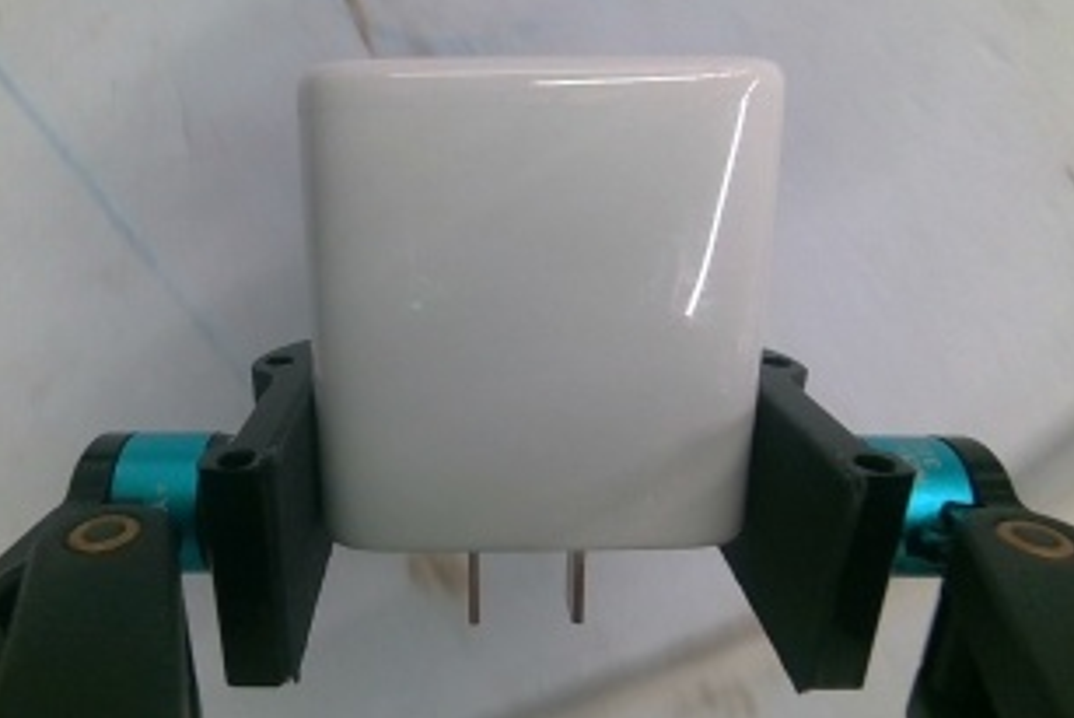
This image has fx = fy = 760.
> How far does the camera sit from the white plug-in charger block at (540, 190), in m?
0.082 meters
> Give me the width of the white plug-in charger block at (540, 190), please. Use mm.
50 millimeters
